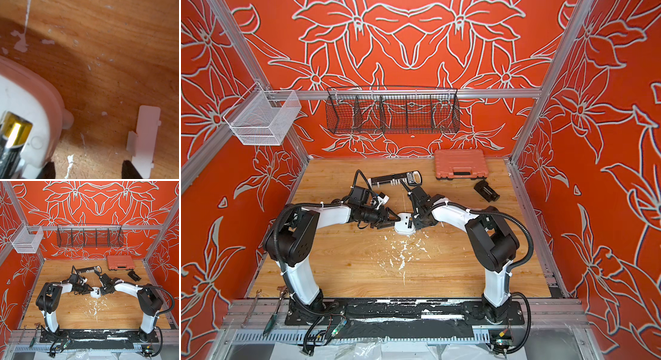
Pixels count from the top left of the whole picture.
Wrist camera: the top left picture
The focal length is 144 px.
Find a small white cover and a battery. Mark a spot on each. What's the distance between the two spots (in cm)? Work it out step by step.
Small white cover: at (146, 140), depth ≈ 11.9 cm
Battery: at (6, 153), depth ≈ 8.2 cm
Difference across the image ≈ 9.5 cm
Depth difference = 11.9 - 8.2 = 3.7 cm
Total distance = √(difference across the image² + depth difference²) = √(9.5² + 3.7²) = 10.2 cm
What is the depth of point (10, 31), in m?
0.112
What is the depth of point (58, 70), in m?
0.115
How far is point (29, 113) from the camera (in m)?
0.079
